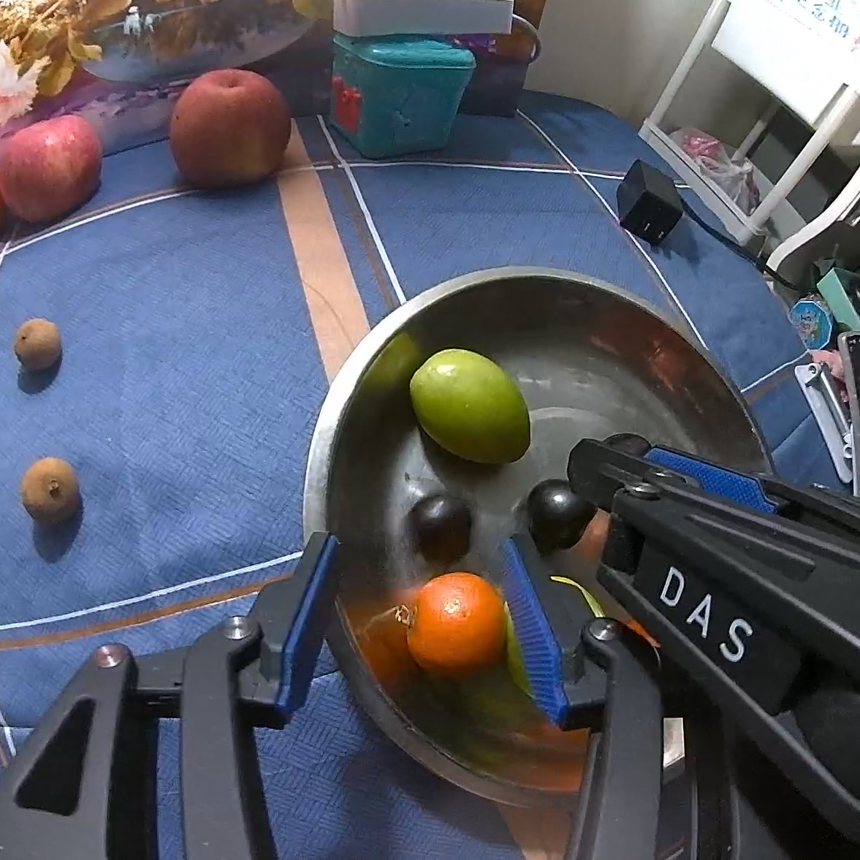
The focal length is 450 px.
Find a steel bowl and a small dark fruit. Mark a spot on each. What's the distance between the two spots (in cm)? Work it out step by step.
Steel bowl: pixel (597, 367), depth: about 22.4 cm
Small dark fruit: pixel (438, 518), depth: about 16.1 cm
Offset in the image plane: about 10.9 cm
Depth offset = 22.4 - 16.1 = 6.3 cm
Straight-line distance = sqrt(offset in the image plane^2 + depth offset^2) = sqrt(10.9^2 + 6.3^2) = 12.6 cm
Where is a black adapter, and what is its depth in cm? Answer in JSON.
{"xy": [649, 204], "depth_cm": 27.3}
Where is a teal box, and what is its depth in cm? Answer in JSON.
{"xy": [398, 90], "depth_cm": 22.5}
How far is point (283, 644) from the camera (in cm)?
7.4
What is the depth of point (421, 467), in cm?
18.6
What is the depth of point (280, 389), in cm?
18.5
